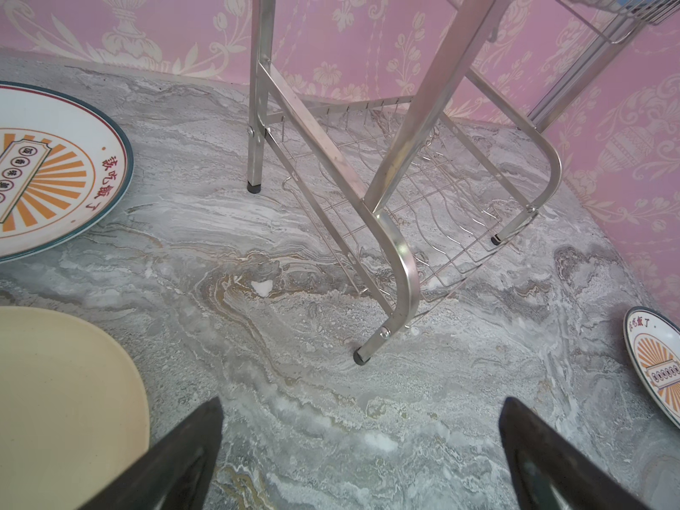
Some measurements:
Which one is more in the foreground, the sunburst plate @ 22,177 or the cream plate @ 36,398?
Answer:
The cream plate
does pixel 225,202 sit closer to the lens than pixel 584,114 does
Answer:
Yep
How far does pixel 208,463 lie from the point of view of this shot?
Answer:
~9 centimeters
Could you estimate how far pixel 75,414 is from the camera?
Answer:
~22 centimeters
Depth estimate for pixel 535,310, please.
Answer:
~41 centimeters
I'm trying to figure out if pixel 432,158 or pixel 167,327 is closer to the camera. Which?
Answer:
Pixel 167,327
Taking depth into account, what's the distance between the cream plate @ 36,398 and the sunburst plate @ 22,177?
Answer:
~19 centimeters
